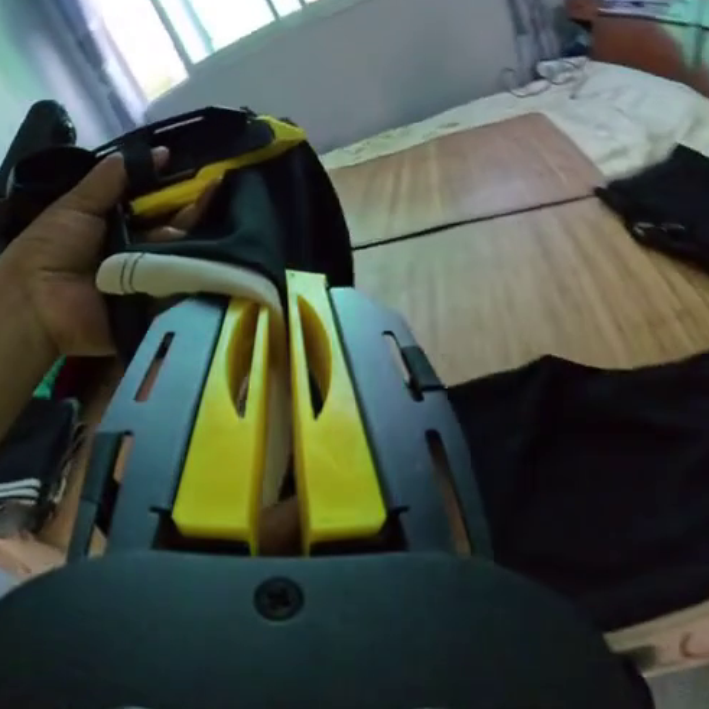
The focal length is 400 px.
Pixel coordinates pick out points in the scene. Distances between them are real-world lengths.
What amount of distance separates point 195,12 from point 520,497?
3.32 metres

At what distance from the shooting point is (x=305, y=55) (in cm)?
217.3

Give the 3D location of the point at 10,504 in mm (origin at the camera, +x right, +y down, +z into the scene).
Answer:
(-717, 358, 639)

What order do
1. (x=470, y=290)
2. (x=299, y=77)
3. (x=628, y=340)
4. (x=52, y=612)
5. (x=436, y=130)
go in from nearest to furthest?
(x=52, y=612) → (x=628, y=340) → (x=470, y=290) → (x=436, y=130) → (x=299, y=77)

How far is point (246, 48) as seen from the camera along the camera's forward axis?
2.17 m

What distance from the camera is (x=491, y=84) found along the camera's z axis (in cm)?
216.4

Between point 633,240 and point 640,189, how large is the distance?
16.1cm

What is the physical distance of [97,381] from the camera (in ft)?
3.45

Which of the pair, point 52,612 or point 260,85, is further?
point 260,85

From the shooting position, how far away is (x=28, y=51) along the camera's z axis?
1.74 m

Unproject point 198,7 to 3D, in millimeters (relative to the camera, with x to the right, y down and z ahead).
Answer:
(-1044, -2458, 2038)

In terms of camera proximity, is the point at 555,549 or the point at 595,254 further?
the point at 595,254

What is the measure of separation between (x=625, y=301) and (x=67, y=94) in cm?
352.4

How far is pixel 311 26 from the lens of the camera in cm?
203.8

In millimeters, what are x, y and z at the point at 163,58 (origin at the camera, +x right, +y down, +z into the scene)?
(-1421, -2264, 2319)

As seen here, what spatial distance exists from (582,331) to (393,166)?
1087 mm

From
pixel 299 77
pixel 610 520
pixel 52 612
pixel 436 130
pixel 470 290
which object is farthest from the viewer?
pixel 299 77

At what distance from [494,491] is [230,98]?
2.87 m

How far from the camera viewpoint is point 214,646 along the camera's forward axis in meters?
0.04

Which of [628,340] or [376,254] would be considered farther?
[376,254]

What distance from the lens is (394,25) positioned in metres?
1.99

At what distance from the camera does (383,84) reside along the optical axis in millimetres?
2255

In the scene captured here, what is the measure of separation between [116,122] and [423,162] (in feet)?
9.06
